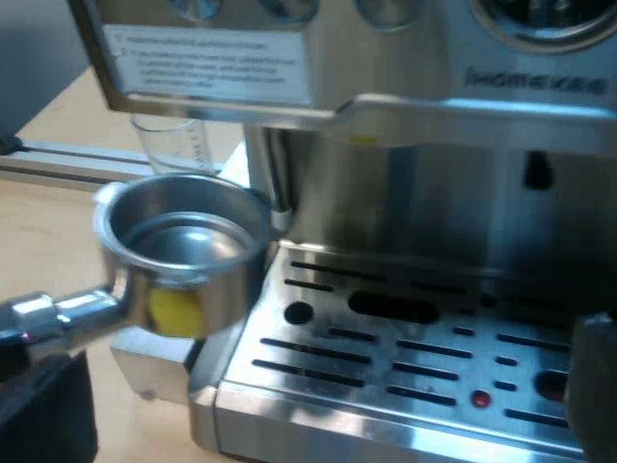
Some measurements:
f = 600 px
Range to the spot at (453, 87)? 188 mm.
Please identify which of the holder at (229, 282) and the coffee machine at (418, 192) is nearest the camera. The holder.
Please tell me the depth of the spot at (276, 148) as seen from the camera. 357 mm.
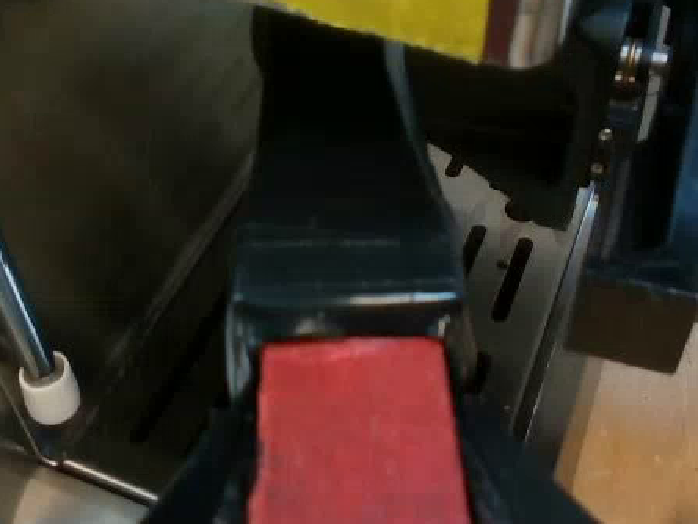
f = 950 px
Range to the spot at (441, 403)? 93 mm.
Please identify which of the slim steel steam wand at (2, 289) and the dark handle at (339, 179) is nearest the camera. The dark handle.
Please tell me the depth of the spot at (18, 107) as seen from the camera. 195 mm.
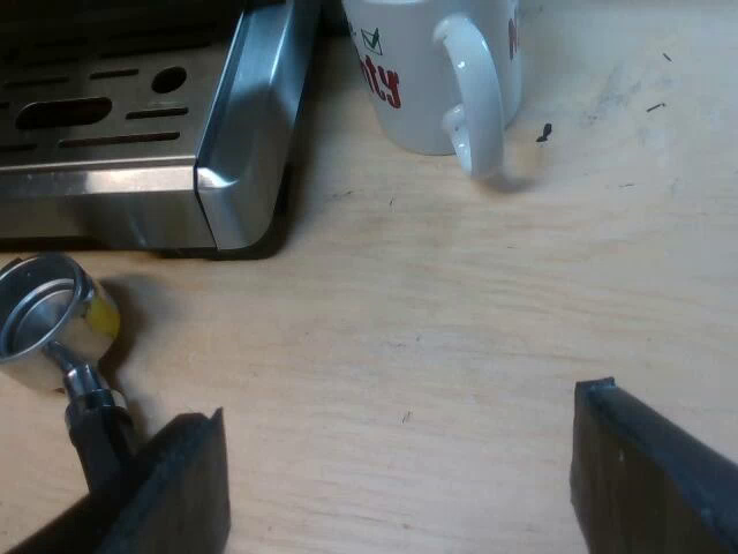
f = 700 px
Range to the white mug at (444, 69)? 318 mm.
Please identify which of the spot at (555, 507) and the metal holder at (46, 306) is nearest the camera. The spot at (555, 507).
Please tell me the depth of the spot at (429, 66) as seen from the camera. 317 mm.
